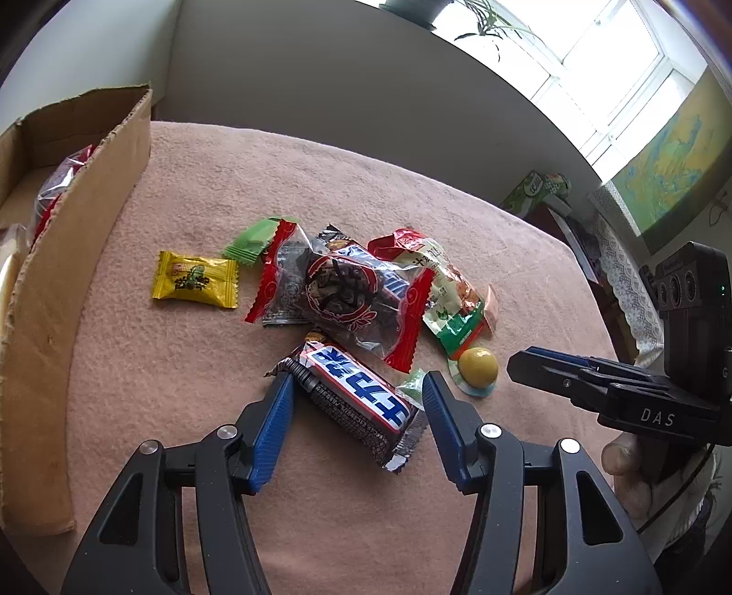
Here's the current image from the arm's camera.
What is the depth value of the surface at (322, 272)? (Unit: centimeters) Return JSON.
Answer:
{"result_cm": 12.6}
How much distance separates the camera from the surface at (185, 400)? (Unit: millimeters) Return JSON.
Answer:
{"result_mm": 100}
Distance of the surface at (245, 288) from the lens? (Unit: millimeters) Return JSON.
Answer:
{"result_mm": 141}
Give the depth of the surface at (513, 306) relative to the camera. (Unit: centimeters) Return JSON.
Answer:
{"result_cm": 24.0}
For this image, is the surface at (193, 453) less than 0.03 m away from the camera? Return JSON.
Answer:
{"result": false}
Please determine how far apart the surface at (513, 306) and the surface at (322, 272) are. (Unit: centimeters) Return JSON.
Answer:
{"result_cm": 19.8}
